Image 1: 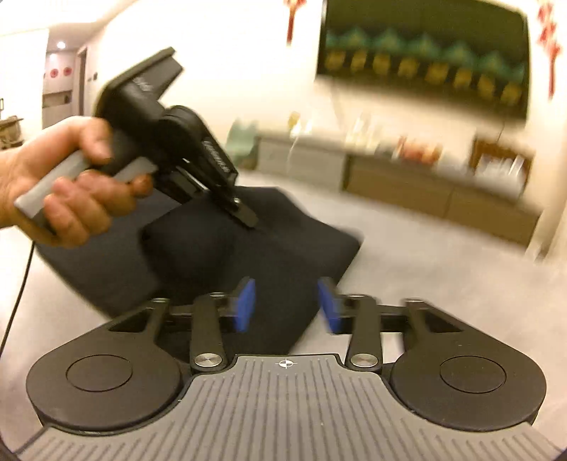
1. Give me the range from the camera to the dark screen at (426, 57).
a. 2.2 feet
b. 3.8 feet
b. 3.8 feet
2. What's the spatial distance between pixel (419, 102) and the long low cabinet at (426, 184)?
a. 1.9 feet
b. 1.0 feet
a. 1.9 feet
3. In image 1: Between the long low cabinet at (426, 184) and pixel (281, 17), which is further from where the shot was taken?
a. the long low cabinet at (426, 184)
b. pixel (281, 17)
b. pixel (281, 17)
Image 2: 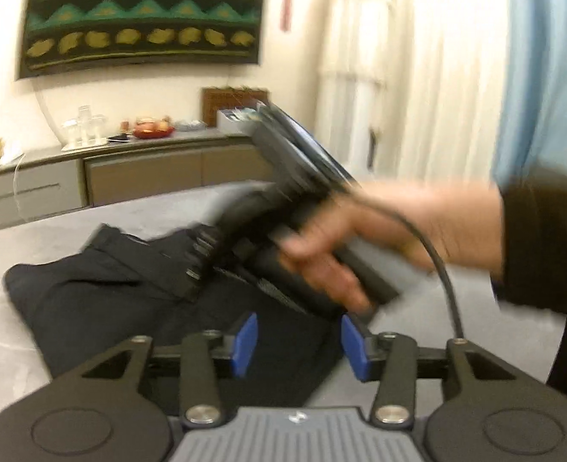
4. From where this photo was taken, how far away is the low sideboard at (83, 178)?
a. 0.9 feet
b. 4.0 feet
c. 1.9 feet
b. 4.0 feet
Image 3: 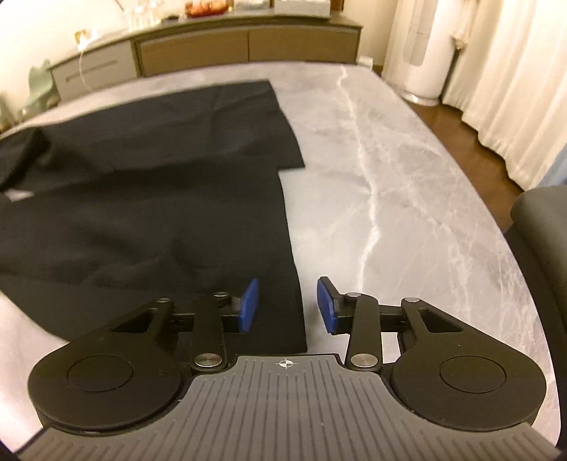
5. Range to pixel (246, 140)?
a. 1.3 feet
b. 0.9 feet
b. 0.9 feet
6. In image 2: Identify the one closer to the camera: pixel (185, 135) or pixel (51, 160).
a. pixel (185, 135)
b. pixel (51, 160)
b. pixel (51, 160)
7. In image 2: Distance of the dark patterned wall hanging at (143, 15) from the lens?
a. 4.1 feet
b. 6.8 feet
a. 4.1 feet
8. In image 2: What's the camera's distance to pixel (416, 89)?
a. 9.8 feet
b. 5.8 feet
b. 5.8 feet
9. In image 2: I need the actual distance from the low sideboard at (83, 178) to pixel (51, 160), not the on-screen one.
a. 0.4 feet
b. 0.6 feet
b. 0.6 feet
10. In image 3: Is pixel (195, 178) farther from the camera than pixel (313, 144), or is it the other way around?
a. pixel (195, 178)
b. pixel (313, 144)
b. pixel (313, 144)
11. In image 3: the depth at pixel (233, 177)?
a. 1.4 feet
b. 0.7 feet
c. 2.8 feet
b. 0.7 feet
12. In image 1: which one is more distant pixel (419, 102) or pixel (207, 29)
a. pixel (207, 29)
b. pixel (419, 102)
a. pixel (207, 29)
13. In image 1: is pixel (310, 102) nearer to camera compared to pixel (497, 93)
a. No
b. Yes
a. No
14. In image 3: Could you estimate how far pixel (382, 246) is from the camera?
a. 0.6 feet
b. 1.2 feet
a. 0.6 feet
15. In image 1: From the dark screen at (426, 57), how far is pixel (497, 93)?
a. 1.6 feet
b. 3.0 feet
a. 1.6 feet
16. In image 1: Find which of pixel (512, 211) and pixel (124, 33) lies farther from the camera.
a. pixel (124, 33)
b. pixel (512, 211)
a. pixel (124, 33)
